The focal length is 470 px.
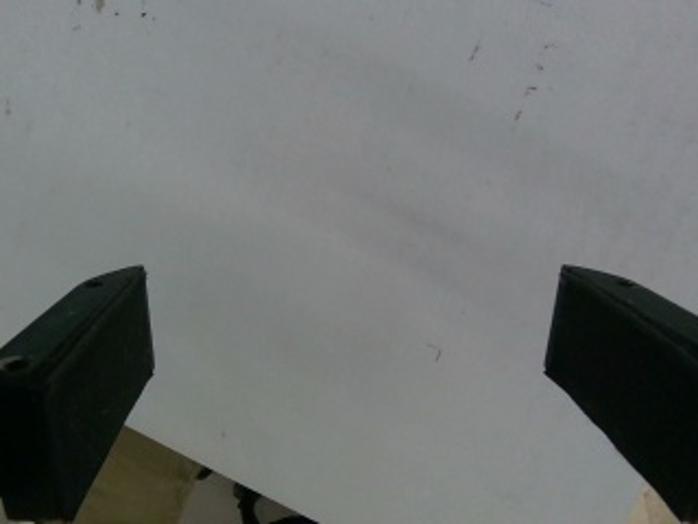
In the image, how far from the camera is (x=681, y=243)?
0.205 meters

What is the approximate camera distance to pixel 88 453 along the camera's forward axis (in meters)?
0.069

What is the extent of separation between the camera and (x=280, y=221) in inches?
8.36

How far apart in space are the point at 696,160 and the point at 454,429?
147 mm

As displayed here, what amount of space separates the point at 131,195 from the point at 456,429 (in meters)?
0.185

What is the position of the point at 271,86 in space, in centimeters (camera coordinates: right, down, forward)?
(-3.5, -7.8, 20.7)

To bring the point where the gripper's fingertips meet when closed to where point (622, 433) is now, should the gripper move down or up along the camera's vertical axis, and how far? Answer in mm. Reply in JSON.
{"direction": "down", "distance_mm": 20}

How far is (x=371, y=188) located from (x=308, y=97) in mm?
49

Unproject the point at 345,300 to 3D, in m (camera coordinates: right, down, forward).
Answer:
(-0.002, 0.017, 0.214)

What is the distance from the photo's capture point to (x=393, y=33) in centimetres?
20.3

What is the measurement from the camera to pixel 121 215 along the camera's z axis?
0.710 feet

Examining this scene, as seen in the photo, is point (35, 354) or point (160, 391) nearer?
point (35, 354)

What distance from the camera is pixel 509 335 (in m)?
0.212

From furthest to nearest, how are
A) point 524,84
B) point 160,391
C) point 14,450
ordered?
point 160,391
point 524,84
point 14,450

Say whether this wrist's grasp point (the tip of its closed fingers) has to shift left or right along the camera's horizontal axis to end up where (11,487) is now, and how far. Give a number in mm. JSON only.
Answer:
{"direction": "left", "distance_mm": 44}

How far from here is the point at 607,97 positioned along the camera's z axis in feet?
0.658

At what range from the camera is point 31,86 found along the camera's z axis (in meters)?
0.213

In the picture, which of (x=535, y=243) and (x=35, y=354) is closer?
(x=35, y=354)

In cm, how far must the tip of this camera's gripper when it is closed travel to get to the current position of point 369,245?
10.0

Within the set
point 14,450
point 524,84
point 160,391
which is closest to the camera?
point 14,450

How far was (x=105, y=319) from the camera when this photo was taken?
7.4 centimetres

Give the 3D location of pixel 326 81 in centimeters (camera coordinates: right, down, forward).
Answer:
(-1.0, -7.8, 20.6)

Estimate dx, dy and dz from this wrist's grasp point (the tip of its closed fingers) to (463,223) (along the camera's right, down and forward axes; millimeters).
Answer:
(50, -25, 96)

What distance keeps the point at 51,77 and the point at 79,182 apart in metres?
0.051

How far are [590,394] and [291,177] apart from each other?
152mm

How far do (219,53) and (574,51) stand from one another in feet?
0.489
